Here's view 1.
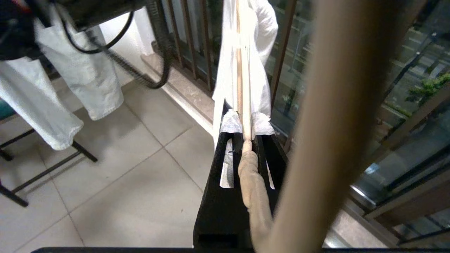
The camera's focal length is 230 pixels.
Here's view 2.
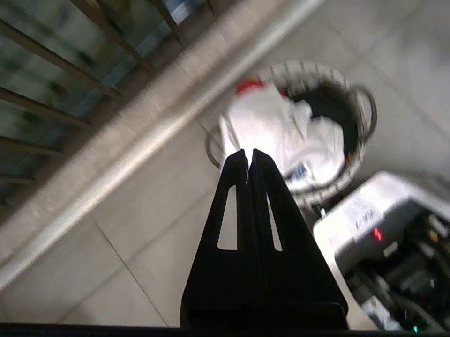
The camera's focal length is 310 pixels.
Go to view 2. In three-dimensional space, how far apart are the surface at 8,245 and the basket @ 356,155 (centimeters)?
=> ~116.7 cm
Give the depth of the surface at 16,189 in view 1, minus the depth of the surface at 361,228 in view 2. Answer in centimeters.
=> 45.9 cm
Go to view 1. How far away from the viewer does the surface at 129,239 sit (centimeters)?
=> ~116.2 cm
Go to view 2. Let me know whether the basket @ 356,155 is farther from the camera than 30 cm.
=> yes
